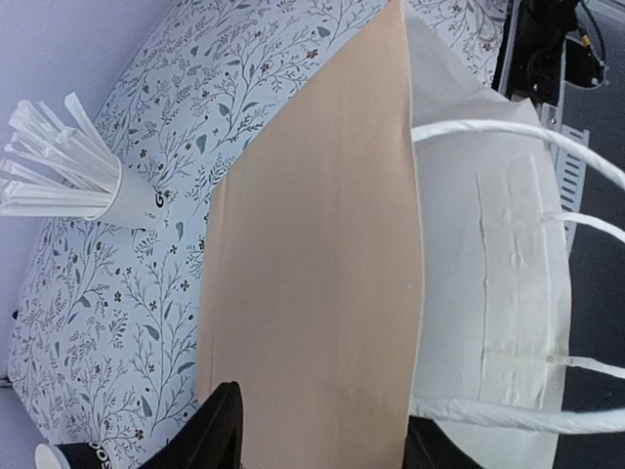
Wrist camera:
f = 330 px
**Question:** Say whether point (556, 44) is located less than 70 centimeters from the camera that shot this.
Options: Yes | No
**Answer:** Yes

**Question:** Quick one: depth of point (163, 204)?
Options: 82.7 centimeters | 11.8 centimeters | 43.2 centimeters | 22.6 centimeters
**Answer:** 43.2 centimeters

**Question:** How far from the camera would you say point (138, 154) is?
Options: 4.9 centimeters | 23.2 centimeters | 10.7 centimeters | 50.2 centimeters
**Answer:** 50.2 centimeters

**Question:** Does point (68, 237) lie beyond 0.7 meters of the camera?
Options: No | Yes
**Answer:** No

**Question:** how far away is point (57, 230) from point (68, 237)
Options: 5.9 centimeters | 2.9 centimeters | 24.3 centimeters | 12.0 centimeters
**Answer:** 5.9 centimeters

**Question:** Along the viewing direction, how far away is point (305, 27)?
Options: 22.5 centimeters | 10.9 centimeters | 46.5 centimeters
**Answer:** 46.5 centimeters

